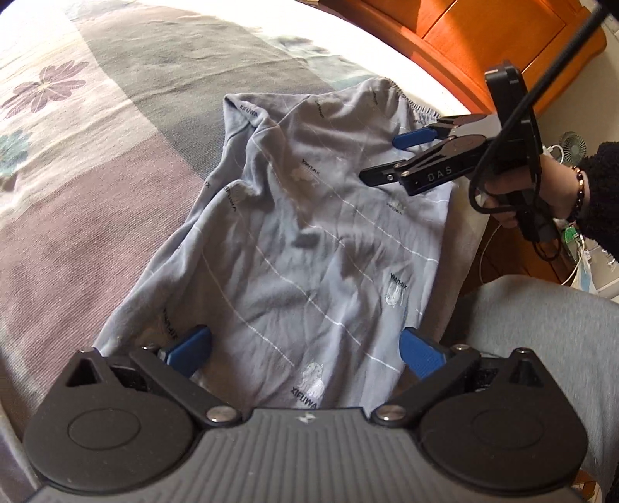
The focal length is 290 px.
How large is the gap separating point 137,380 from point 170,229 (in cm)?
11.6

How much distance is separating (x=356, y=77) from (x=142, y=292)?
0.41 meters

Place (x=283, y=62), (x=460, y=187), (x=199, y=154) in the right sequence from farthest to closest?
1. (x=460, y=187)
2. (x=283, y=62)
3. (x=199, y=154)

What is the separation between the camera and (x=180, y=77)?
232 mm

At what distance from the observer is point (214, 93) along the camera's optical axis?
0.24 meters

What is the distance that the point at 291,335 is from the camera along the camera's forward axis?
0.17m

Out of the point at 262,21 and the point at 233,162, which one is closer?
the point at 233,162

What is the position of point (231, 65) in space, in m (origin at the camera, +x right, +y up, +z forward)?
(-0.086, 0.225, 0.268)

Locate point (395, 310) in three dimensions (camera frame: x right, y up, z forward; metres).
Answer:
(0.067, -0.037, 0.207)

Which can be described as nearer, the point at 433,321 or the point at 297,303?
the point at 297,303

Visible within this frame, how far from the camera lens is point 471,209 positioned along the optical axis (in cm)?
34.4

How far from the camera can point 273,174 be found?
0.19 meters

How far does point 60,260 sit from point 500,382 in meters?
0.22

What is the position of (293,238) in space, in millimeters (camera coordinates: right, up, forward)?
(-9, 16, 200)

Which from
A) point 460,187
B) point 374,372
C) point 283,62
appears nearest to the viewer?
point 374,372

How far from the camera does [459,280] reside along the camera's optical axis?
0.27 m

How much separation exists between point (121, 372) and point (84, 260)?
10.5 cm

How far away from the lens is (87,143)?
167 millimetres

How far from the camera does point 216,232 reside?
0.17m

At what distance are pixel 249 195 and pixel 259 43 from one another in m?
0.29

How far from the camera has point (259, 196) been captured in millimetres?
196

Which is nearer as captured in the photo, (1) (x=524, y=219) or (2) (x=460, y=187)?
(1) (x=524, y=219)

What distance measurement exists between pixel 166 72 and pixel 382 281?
0.30m
